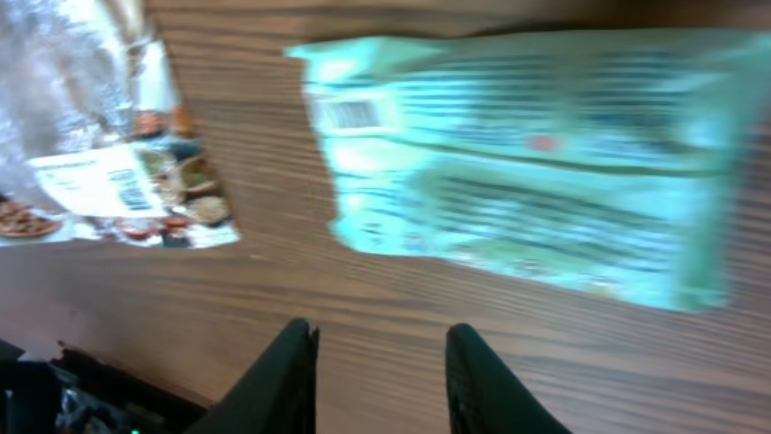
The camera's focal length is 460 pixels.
fingertips to the teal packet located at column 532, row 151 under 4 in?
[1] No
[2] Yes

[2]

Tell me how far the end effector's fingertips are from the white barcode sticker located at column 97, row 180.
[1] 7 in
[2] 4 in

[1]

